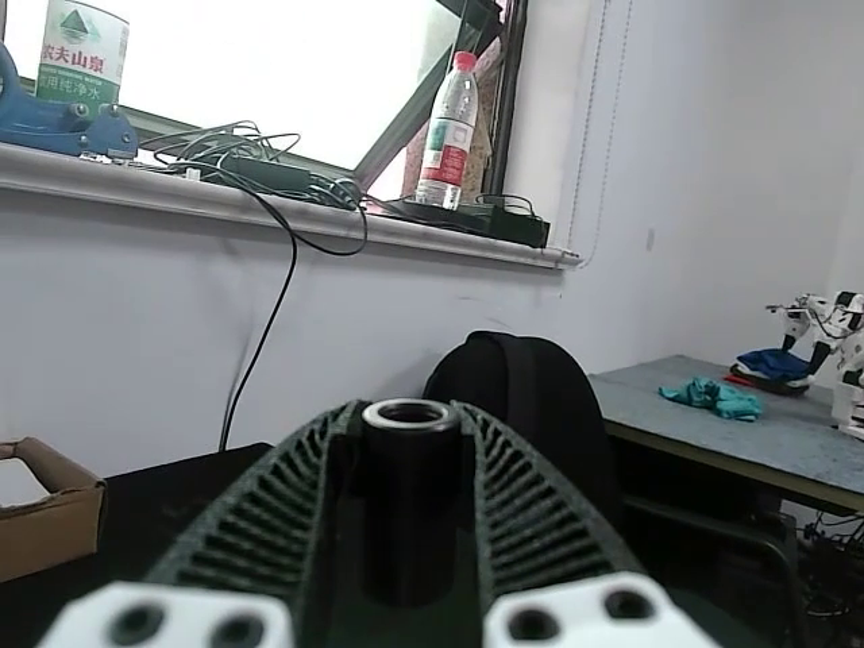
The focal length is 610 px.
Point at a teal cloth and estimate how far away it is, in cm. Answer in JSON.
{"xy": [726, 401], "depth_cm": 127.9}
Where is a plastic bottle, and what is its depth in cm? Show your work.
Position in the image: (456, 100)
Edge pixels: (435, 204), (467, 53)
Apparent size = √((467 - 435)² + (204 - 53)²) = 154 px
Actual size ≈ 20.2 cm
Depth = focal length × actual size / apparent size = 610 × 20.2 / 154 = 80.0 cm
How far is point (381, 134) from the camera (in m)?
1.193
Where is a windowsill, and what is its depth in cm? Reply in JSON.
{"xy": [31, 172], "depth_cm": 44.3}
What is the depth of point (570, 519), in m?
0.092
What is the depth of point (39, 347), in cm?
49.2
